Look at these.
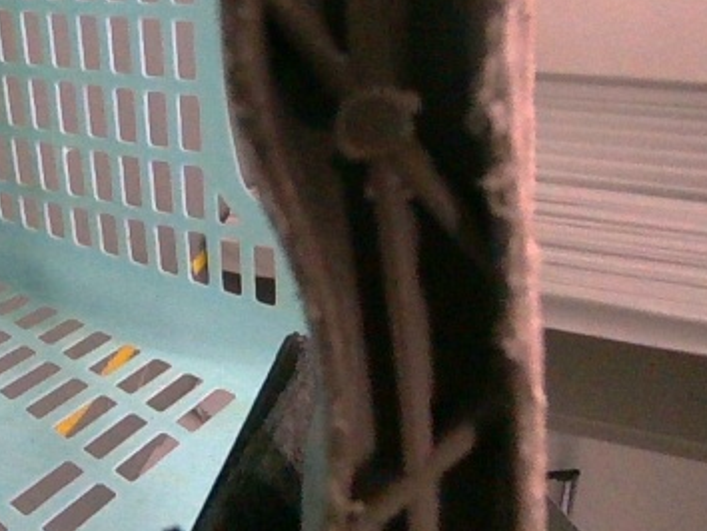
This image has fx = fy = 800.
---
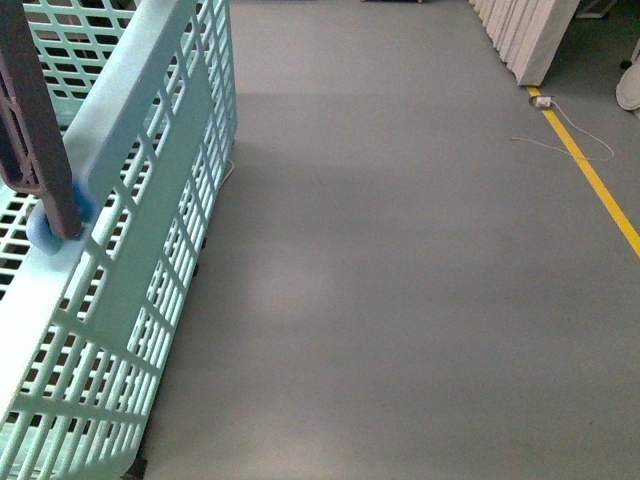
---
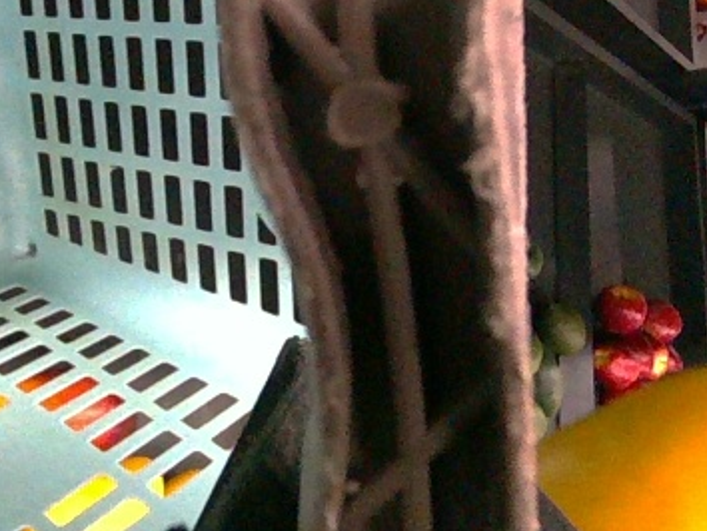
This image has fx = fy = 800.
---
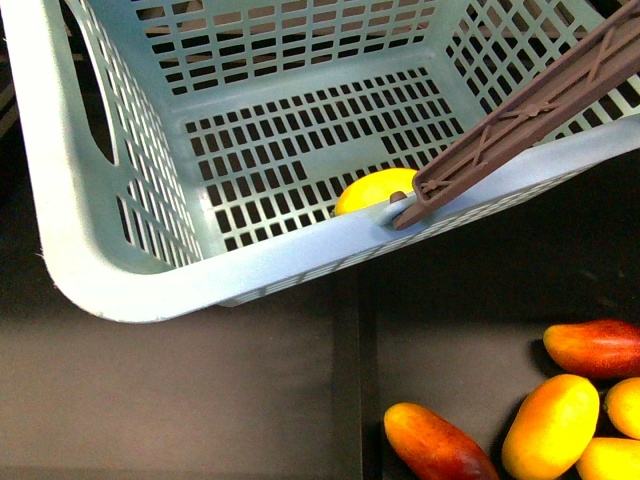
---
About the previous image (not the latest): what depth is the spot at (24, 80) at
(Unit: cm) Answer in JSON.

{"value_cm": 31.6}

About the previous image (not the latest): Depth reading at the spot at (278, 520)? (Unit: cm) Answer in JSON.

{"value_cm": 6.6}

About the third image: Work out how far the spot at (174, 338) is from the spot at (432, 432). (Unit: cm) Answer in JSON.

{"value_cm": 26.7}

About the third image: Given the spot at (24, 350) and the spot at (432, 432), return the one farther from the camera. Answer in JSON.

{"value": "spot at (24, 350)"}

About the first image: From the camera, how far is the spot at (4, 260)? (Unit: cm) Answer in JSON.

{"value_cm": 33.7}

